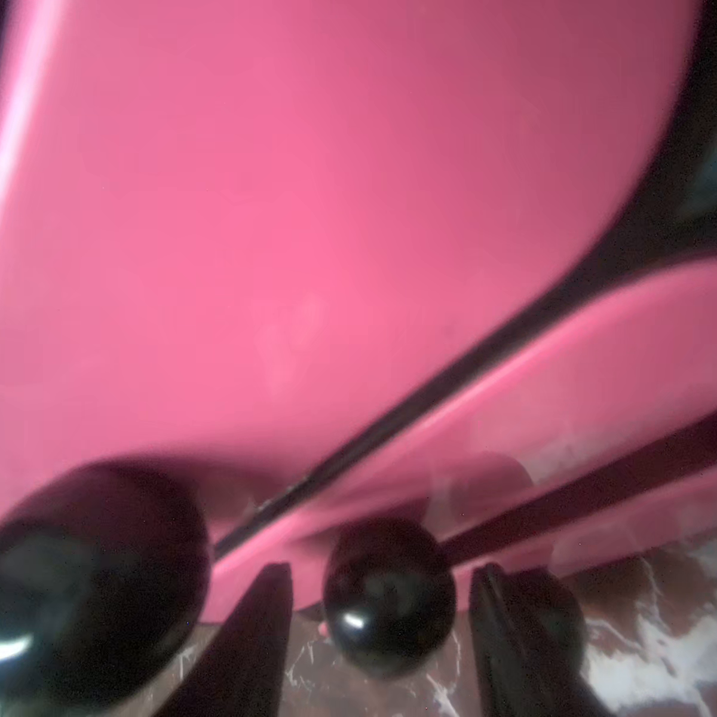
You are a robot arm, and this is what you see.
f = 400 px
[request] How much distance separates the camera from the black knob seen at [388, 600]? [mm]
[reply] 84
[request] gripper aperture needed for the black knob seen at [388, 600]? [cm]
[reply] 2.9
